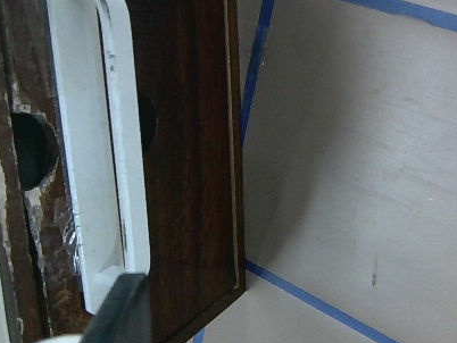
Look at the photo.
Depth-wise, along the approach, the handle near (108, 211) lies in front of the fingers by 12.8cm.
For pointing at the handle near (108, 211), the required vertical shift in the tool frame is down.
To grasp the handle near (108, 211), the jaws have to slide left.
